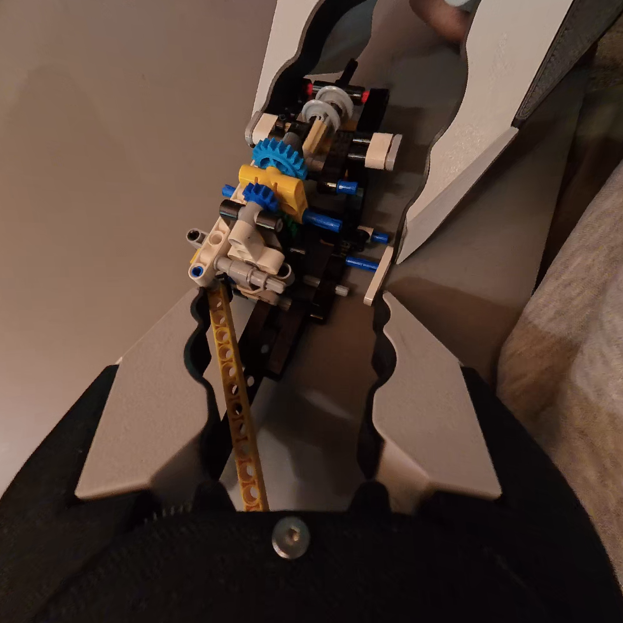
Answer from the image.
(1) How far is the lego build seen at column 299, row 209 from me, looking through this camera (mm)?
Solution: Roughly 123 millimetres.
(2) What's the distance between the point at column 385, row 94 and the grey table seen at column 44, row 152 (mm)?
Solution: About 237 millimetres.
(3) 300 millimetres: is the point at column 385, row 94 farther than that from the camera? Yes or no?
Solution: no
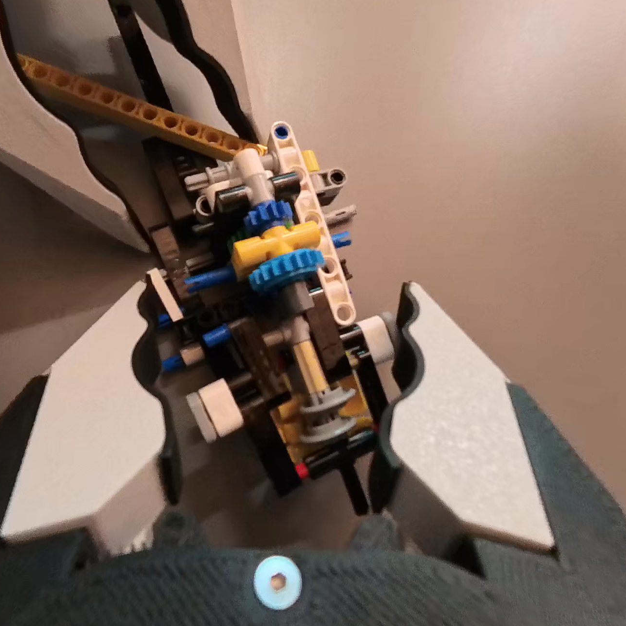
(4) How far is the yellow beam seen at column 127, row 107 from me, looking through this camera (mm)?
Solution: Roughly 137 millimetres.
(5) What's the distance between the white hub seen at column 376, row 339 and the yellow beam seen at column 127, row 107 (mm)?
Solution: About 122 millimetres.
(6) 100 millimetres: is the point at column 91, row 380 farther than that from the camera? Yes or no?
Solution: no
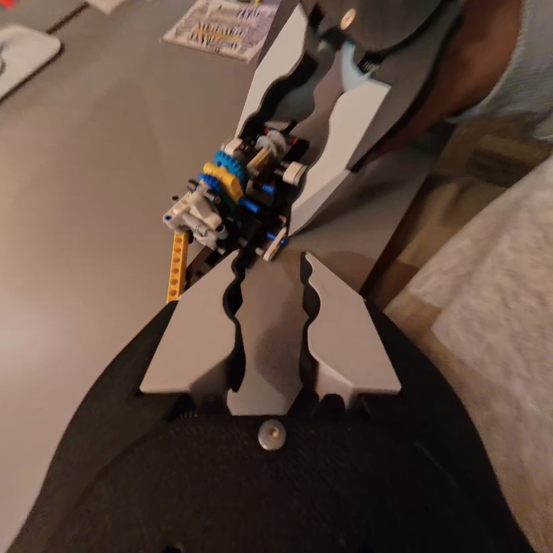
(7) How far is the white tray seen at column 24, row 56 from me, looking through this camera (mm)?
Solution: Roughly 337 millimetres.
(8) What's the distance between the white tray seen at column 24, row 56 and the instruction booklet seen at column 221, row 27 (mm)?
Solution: About 297 millimetres.
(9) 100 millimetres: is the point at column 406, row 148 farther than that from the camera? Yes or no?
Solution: yes
